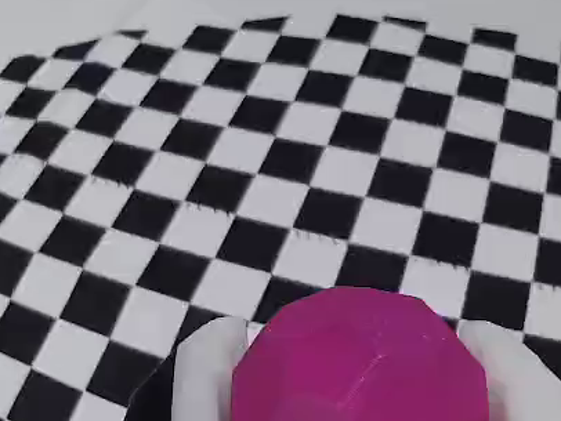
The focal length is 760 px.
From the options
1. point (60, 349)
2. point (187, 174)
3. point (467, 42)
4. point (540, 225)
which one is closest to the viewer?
point (60, 349)

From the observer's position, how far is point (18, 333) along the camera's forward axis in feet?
0.744

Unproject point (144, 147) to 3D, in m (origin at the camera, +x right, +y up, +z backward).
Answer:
(-0.052, 0.024, -0.281)

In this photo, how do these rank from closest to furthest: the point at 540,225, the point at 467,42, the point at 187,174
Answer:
the point at 540,225 < the point at 187,174 < the point at 467,42

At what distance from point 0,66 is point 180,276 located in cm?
15.8

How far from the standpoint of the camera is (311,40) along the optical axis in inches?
12.56

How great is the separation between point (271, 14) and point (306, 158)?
94 millimetres

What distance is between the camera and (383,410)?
0.273ft

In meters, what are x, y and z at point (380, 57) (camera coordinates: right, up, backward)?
(0.041, 0.064, -0.309)

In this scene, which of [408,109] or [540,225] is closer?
[540,225]

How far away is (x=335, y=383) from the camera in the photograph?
8.5cm

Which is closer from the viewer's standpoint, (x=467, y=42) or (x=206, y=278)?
(x=206, y=278)

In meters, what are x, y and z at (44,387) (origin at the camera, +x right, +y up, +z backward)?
(-0.074, -0.053, -0.214)

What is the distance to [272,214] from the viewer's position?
0.256 m

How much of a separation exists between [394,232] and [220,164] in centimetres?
6.9

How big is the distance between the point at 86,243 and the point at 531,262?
0.490 feet

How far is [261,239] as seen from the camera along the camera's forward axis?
249mm

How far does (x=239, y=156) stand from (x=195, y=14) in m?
0.098

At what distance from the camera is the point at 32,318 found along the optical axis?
0.758 feet

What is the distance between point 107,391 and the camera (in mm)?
214

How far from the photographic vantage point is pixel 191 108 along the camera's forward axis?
0.296 meters

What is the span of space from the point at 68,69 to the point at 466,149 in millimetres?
174

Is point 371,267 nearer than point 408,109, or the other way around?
point 371,267
